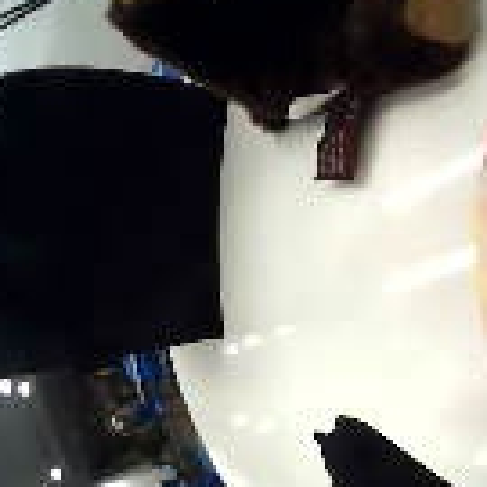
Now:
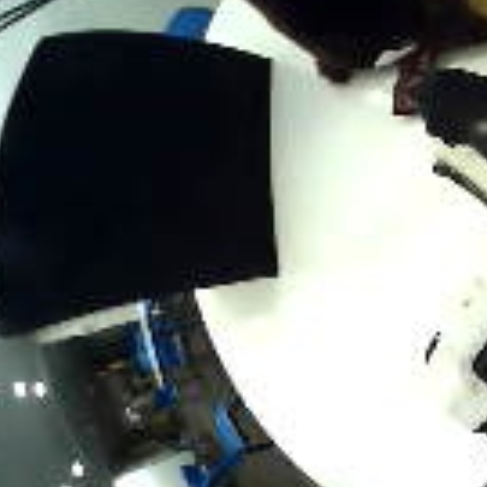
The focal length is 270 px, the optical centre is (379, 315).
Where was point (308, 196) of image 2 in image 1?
[247, 260]
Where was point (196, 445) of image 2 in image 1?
[177, 461]
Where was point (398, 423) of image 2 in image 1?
out of view
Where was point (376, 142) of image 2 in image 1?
[307, 210]
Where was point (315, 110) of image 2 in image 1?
[258, 160]
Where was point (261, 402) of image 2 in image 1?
[217, 452]
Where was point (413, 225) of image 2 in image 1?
[338, 321]
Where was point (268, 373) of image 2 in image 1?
[221, 428]
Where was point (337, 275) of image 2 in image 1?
[270, 355]
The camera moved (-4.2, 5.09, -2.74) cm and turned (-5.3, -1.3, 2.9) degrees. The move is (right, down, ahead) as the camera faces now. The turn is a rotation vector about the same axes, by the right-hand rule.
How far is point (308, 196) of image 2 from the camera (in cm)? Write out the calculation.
In image 1: (247, 260)
Lens distortion: too large to triangulate
Depth by eye ≈ 23.4 cm
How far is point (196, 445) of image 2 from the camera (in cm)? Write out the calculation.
In image 1: (177, 461)
Lens distortion: too large to triangulate
Depth by eye ≈ 519.9 cm
